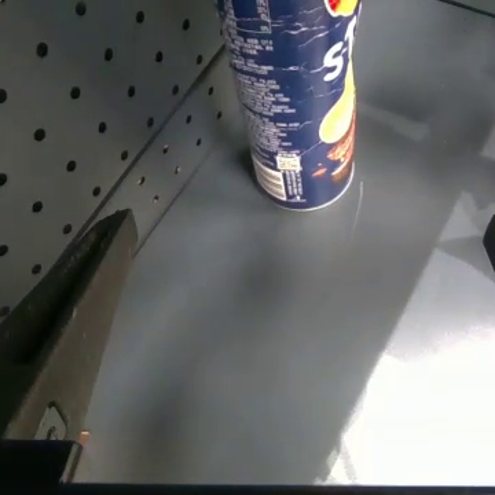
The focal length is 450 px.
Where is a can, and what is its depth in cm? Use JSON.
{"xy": [289, 36], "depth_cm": 17.0}
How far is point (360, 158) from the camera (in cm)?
29.6
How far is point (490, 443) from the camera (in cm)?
22.7
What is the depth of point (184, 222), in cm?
29.3
